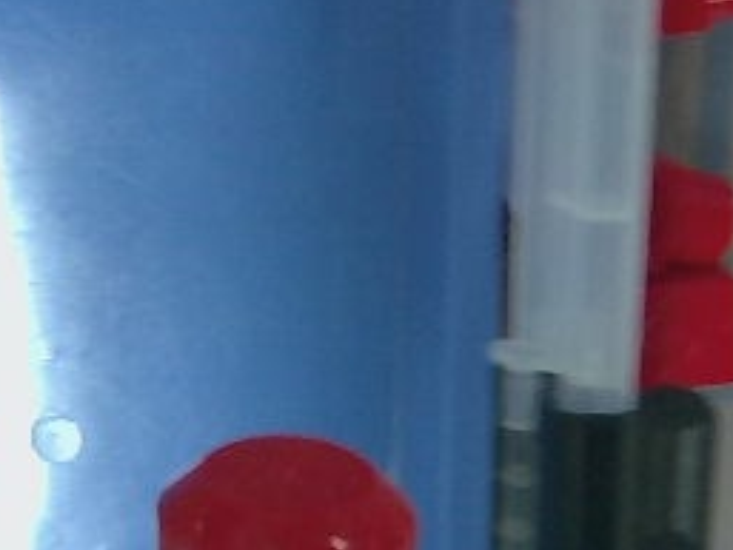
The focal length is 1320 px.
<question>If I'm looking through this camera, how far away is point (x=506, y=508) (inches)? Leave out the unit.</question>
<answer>10.0</answer>
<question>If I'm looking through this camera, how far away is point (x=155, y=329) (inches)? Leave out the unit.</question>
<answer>15.9</answer>
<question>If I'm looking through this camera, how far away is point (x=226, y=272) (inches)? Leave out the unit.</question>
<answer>15.8</answer>
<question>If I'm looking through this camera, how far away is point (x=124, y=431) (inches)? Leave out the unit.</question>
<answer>16.2</answer>
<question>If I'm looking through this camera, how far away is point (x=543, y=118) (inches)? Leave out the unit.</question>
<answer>9.3</answer>
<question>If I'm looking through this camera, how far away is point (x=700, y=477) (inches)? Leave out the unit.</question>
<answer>9.8</answer>
